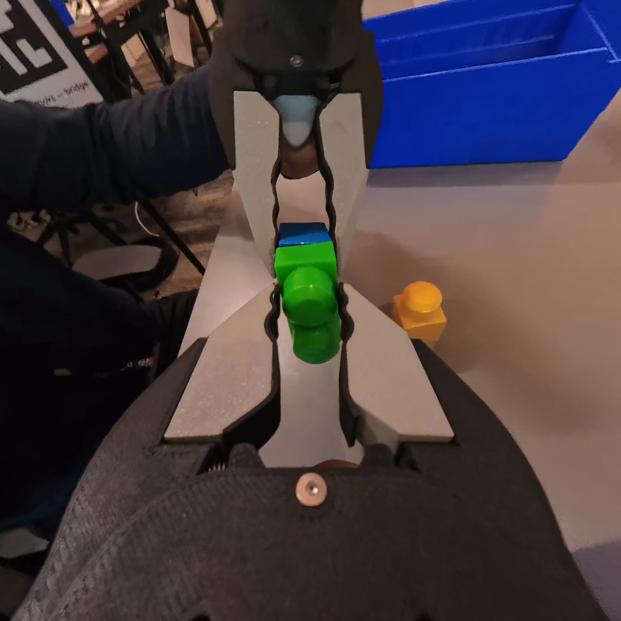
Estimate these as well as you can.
(1) What's the depth of the spot at (109,273) in this frame?
1: 0.560 meters 2: 1.112 meters
Solution: 1
(2) Estimate depth: the spot at (571,41).
1: 0.162 meters 2: 0.637 meters 3: 1.260 meters 4: 0.322 meters
Solution: 4
(3) Tell me the distance between the camera and the spot at (134,63).
1: 5.860 meters 2: 3.701 meters
Solution: 2
(4) Give me the range from the camera to the spot at (437,447).
1: 0.284 meters 2: 0.610 meters 3: 0.061 meters 4: 0.132 meters
Solution: 3
(5) Going by depth from the camera, is the spot at (324,314) the nearer one relative to the spot at (271,160)?
1: Yes 2: No
Solution: 1
(6) How far off is the spot at (89,333) from whoever took this picture?
1: 0.203 meters 2: 0.116 meters 3: 0.622 meters 4: 0.355 meters
Solution: 4
(7) Any idea how far the spot at (271,160) is from the spot at (134,63)?
1: 8.152 meters 2: 5.528 meters
Solution: 2
